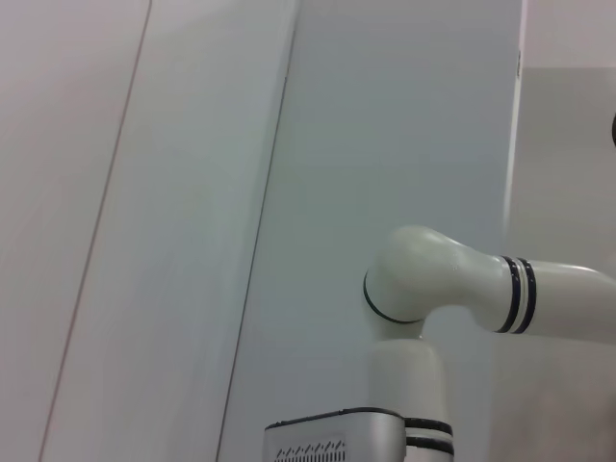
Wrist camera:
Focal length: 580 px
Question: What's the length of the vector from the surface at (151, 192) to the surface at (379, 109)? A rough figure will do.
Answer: 45 centimeters.

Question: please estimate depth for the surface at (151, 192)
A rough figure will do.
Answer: 71 centimeters.

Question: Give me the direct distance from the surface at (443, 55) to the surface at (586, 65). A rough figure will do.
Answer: 135 centimeters.

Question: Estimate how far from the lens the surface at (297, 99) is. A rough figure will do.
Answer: 104 centimeters.

